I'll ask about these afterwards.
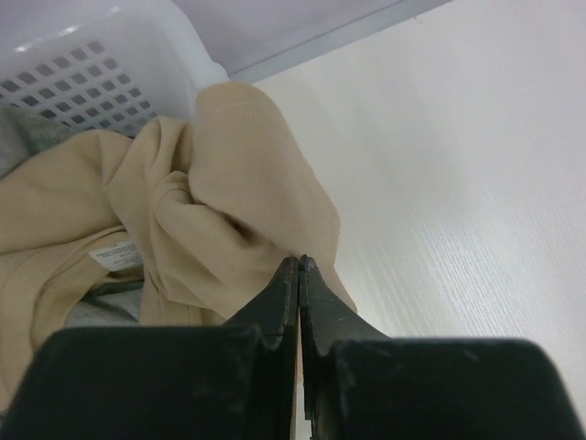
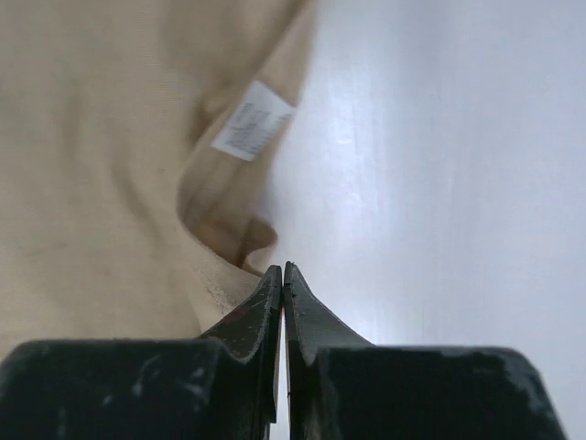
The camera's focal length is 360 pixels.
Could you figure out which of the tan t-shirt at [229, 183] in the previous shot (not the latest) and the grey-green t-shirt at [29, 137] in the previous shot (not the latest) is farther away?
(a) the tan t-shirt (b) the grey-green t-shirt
b
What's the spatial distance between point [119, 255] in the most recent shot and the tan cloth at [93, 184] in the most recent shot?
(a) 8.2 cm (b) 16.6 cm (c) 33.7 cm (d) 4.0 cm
d
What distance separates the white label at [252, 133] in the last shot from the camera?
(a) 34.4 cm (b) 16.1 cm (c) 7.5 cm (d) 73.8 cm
b
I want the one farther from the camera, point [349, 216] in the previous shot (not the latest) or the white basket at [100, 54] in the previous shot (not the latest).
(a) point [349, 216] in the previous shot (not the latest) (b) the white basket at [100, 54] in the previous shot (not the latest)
a
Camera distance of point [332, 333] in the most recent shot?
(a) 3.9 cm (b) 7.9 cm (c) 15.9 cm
b
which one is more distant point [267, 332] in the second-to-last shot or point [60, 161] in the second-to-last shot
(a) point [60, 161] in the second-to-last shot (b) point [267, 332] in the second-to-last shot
a
